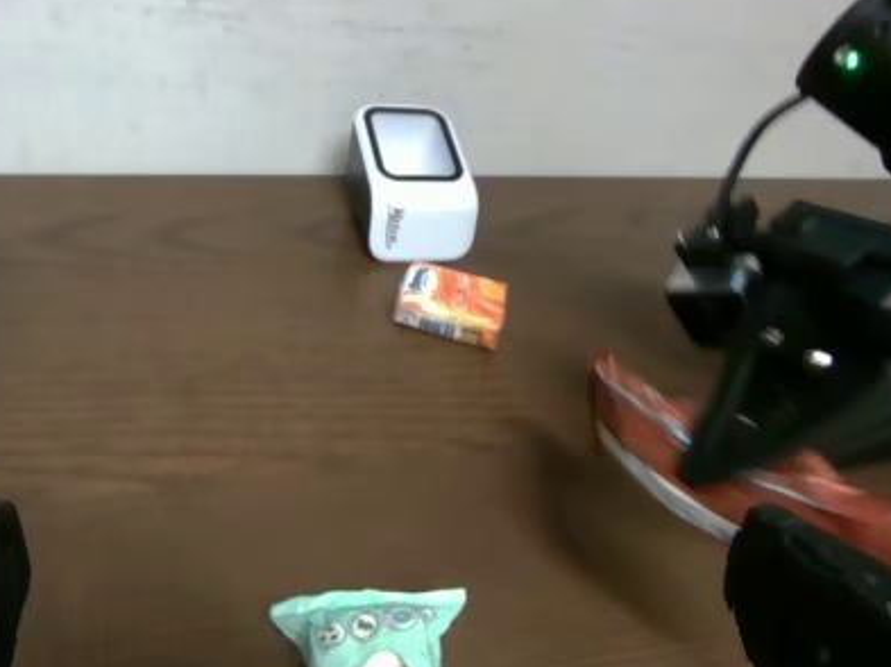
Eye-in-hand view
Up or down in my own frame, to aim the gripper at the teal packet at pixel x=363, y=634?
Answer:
down
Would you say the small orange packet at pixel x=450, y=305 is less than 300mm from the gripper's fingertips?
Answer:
no
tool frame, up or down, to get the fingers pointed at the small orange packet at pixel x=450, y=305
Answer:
down
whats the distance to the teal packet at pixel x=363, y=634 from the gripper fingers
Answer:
about 24.0cm
